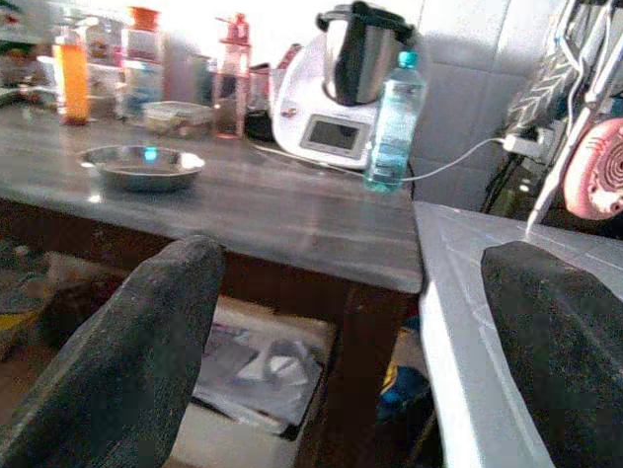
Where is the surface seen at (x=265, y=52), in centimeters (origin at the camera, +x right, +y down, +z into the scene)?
(-12.0, -46.6, 101.5)

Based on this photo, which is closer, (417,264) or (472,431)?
(472,431)

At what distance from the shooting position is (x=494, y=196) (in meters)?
0.885

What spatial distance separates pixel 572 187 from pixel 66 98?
0.900m

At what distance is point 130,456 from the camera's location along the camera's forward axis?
0.061 m

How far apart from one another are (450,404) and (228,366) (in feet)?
2.242

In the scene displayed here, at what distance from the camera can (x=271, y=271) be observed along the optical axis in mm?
423

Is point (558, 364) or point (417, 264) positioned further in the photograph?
point (417, 264)

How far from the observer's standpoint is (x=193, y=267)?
0.082 m

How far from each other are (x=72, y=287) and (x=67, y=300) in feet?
0.141

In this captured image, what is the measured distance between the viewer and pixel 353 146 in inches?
29.84

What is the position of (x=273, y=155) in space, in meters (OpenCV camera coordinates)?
(-0.077, -0.162, 0.815)

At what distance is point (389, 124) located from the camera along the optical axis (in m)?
0.642

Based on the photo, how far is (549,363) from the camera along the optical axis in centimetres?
7.5

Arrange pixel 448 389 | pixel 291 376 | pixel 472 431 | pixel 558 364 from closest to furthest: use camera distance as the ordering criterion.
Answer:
pixel 558 364, pixel 472 431, pixel 448 389, pixel 291 376

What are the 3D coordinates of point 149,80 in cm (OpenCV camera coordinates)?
(-36.2, -34.3, 88.2)

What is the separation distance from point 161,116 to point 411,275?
0.633 meters

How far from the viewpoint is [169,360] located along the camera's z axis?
0.071 m

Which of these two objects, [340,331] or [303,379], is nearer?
[340,331]

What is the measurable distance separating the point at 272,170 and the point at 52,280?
0.785 meters

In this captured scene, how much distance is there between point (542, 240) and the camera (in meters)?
0.587

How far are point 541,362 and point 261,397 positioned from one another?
800 millimetres

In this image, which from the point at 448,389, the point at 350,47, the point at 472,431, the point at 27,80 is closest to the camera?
the point at 472,431
